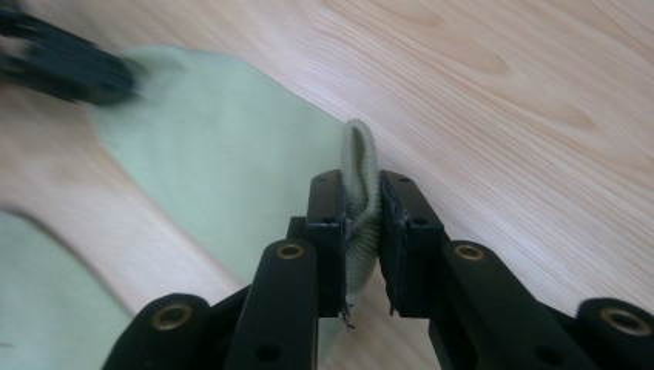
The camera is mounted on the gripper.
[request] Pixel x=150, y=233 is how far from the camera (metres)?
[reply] Close to 0.151 m.
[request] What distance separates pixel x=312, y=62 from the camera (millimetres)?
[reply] 173 mm, roughly.
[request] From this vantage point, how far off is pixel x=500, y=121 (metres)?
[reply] 0.167 m, roughly.
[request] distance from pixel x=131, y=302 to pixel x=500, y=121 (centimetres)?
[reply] The distance is about 19.1 cm.
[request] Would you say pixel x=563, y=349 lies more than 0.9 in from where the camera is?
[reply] yep
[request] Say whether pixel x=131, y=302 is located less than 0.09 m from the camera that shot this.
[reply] nope
